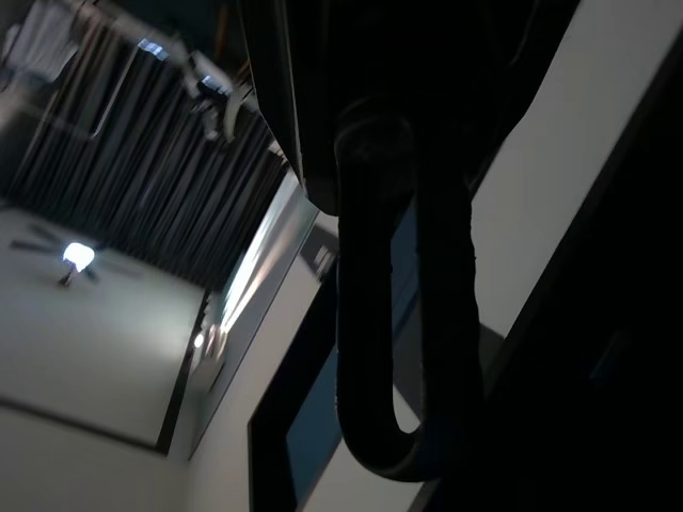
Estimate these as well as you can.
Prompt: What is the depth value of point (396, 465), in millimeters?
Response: 81 millimeters.

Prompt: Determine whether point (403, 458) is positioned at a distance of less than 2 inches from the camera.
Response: No.

